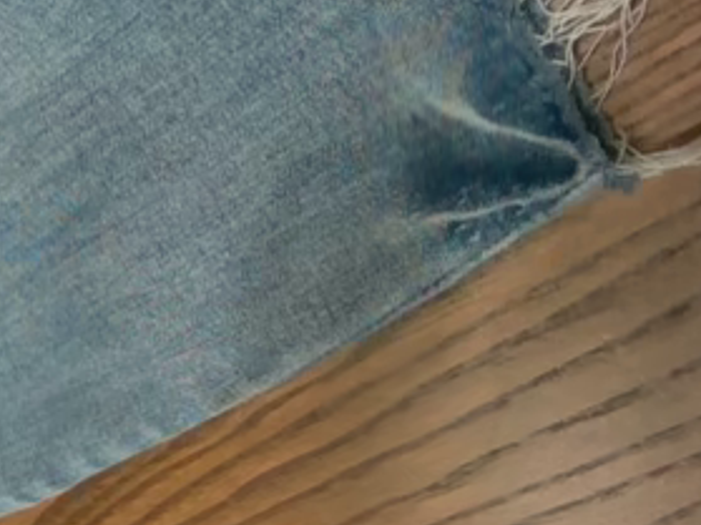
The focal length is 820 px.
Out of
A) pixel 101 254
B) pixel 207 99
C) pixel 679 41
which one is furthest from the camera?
pixel 101 254

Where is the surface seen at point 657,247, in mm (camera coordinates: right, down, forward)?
(56, -2, 168)

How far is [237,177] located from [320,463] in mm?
75

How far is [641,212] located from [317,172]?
0.06 meters

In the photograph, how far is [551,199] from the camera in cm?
16.8

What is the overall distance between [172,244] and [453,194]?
0.07 m

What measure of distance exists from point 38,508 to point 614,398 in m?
0.17

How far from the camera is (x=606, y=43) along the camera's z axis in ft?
0.52

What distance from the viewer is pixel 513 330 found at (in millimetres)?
180

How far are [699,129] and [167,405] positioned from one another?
134mm

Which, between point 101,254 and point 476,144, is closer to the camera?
point 476,144

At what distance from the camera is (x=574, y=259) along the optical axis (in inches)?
6.76

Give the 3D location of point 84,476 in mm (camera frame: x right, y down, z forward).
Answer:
(-77, 62, 224)

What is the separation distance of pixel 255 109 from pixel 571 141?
0.206 ft

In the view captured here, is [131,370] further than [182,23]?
Yes

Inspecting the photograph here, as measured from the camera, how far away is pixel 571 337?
6.99 inches

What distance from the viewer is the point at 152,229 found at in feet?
0.63

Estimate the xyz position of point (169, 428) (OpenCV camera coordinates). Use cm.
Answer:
(-4.8, 4.4, 21.1)

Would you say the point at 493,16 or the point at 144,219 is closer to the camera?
the point at 493,16

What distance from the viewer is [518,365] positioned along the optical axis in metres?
0.18

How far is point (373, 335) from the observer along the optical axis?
18.8 cm

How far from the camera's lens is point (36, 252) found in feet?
0.66

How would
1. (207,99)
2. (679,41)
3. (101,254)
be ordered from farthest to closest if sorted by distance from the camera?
(101,254), (207,99), (679,41)
